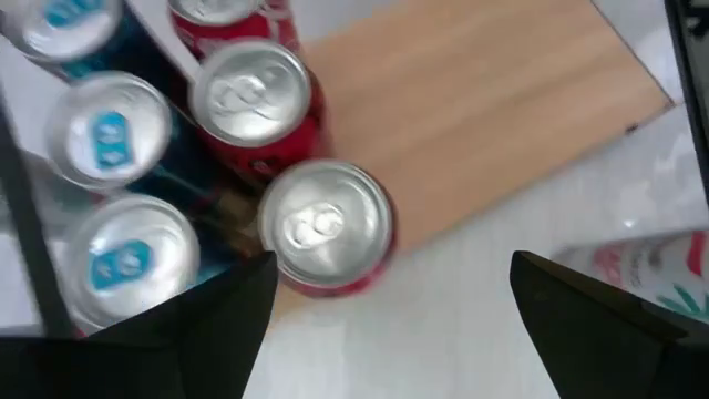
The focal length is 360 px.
<question>Test item: indicate whether the sixth red can near column 325, row 225 is located left or right of the gripper.</question>
<answer>left</answer>
<question>how much further does the gripper need to advance to be level with the sixth red can near column 325, row 225
Round it.</question>
<answer>4 cm</answer>
